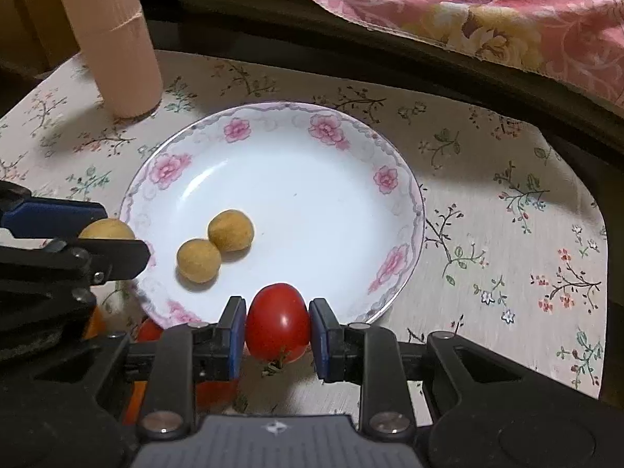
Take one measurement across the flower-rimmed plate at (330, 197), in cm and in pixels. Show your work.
Physical size ≈ 18.1 cm
Edge pixels: (120, 216), (423, 209)
Size in the image = √((423 - 120)² + (216 - 209)²) = 303 px
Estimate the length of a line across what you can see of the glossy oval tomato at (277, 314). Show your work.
Physical size ≈ 2.8 cm
Edge pixels: (277, 283), (277, 361)
Size in the image = 361 - 283 = 78 px
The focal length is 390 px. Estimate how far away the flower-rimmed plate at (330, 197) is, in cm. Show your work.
Depth = focal length · physical size / size in the image = 390 · 18.1 / 303 = 23.3 cm
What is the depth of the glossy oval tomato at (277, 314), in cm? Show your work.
Depth = focal length · physical size / size in the image = 390 · 2.8 / 78 = 14.0 cm
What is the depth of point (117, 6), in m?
0.239
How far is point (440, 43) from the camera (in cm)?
21.0
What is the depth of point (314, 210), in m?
0.250
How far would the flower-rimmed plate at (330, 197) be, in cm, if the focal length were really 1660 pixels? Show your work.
Depth = focal length · physical size / size in the image = 1660 · 18.1 / 303 = 99.2 cm
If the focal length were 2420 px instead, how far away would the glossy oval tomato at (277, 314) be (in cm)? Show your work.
Depth = focal length · physical size / size in the image = 2420 · 2.8 / 78 = 86.9 cm
